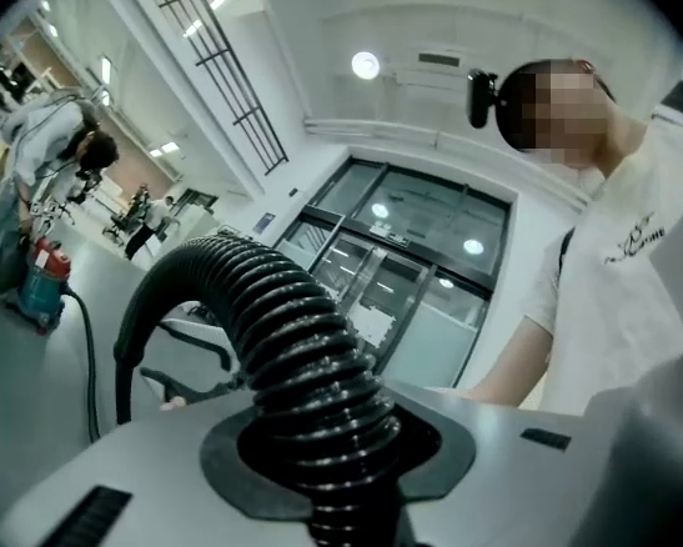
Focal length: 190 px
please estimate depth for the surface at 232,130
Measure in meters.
2.56 meters or so.

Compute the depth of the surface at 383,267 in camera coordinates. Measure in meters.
Around 2.74 meters.

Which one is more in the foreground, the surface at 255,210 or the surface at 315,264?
The surface at 315,264 is in front.

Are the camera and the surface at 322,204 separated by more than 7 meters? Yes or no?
No.

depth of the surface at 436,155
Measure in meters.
I'd estimate 3.12 meters.

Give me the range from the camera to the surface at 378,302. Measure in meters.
Roughly 2.53 meters from the viewpoint.

